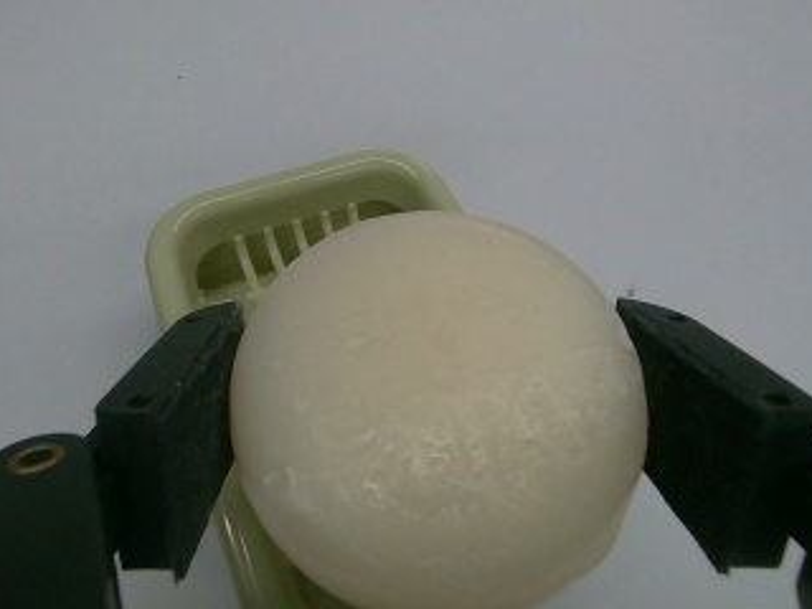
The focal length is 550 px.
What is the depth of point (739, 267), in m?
0.190
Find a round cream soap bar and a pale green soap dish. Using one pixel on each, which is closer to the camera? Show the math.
Round cream soap bar: at (440, 409), depth ~ 7.3 cm
Pale green soap dish: at (237, 232), depth ~ 15.6 cm
Depths: 7.3 < 15.6
Closer to the camera: round cream soap bar
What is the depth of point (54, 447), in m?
0.066
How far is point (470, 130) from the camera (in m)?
0.214
